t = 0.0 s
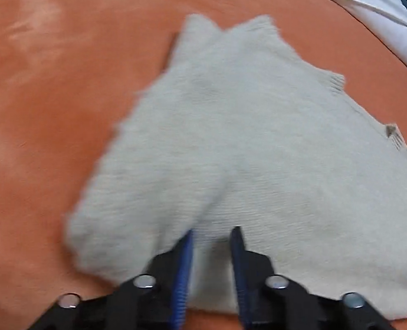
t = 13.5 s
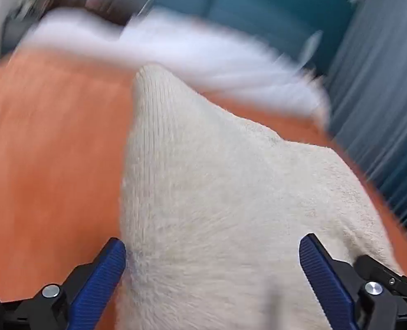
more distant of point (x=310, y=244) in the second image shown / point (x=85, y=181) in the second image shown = point (x=85, y=181) in the second image shown
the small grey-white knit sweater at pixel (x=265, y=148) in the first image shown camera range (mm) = 165
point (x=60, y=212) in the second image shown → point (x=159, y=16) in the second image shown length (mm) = 1468
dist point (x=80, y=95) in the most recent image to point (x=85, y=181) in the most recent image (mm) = 357
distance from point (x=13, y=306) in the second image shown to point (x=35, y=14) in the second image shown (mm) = 1928
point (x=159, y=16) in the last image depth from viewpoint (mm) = 1410
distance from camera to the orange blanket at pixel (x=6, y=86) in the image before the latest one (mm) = 133
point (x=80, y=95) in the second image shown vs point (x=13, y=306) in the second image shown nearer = point (x=13, y=306) in the second image shown
